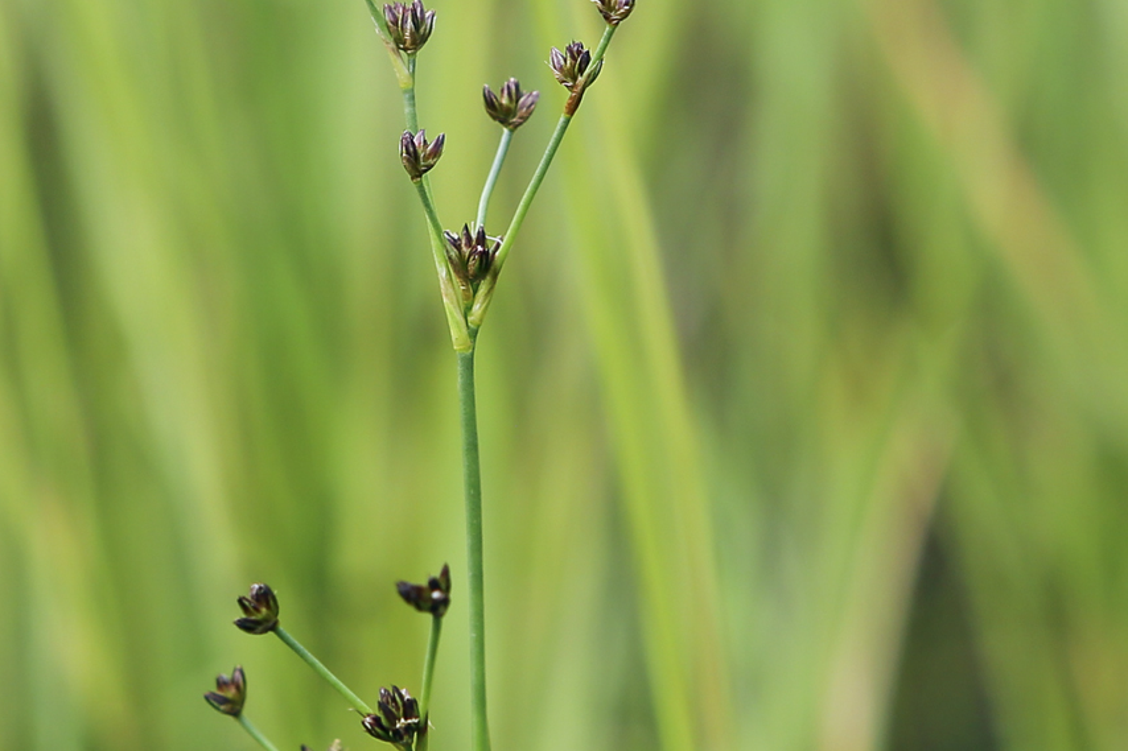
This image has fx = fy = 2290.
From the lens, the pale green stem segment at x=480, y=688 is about 19 cm away.
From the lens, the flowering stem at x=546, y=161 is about 20 cm away.
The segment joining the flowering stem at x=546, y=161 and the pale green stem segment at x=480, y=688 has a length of 5 cm.
